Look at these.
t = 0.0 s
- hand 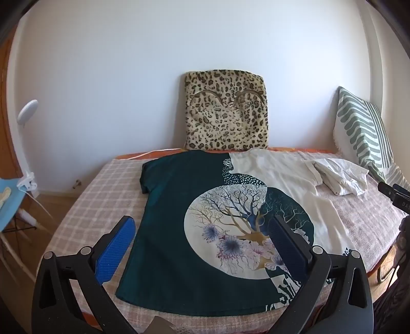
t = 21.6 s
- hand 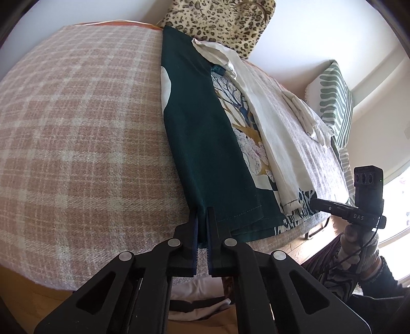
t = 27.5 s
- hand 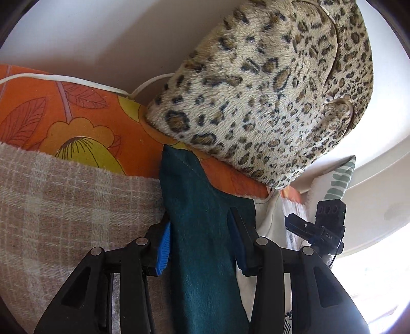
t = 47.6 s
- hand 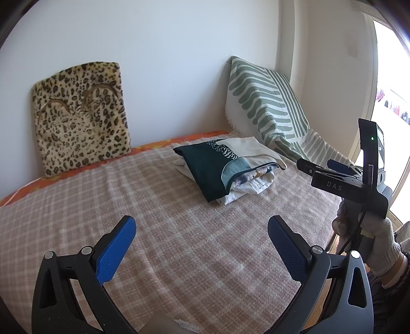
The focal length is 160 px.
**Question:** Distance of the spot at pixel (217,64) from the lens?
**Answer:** 25.9 inches

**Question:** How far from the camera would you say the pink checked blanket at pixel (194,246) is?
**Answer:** 9.8 inches

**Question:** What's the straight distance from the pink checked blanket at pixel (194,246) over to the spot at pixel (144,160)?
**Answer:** 12.5 inches

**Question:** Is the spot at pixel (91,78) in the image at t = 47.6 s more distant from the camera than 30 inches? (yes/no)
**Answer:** No

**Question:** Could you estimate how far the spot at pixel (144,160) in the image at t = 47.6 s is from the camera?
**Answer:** 18.3 inches

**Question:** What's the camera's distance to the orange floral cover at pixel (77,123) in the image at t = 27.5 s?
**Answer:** 3.5 inches

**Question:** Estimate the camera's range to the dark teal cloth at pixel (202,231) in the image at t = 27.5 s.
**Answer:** 4.8 inches

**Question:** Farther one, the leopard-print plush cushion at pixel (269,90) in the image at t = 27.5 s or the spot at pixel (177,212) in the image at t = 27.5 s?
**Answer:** The leopard-print plush cushion at pixel (269,90) in the image at t = 27.5 s

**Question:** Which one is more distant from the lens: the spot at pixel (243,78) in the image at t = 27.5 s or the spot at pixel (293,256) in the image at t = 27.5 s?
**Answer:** The spot at pixel (243,78) in the image at t = 27.5 s

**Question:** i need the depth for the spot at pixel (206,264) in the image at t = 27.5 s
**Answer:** 4.4 inches

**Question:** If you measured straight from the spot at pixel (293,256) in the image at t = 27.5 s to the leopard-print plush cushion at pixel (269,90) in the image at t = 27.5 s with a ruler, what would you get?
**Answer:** 6.2 inches

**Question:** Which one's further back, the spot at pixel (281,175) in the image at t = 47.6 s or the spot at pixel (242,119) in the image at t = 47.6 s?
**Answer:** The spot at pixel (242,119) in the image at t = 47.6 s

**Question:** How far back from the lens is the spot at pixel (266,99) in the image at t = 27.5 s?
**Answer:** 6.0 inches

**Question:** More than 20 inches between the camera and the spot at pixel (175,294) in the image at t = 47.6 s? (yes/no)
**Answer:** No

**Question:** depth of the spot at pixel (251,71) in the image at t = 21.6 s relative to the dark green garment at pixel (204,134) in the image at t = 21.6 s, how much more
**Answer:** 10.4 inches

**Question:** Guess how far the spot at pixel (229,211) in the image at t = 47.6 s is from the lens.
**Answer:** 12.7 inches

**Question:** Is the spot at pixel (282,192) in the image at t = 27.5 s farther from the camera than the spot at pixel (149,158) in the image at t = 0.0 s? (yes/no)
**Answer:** No

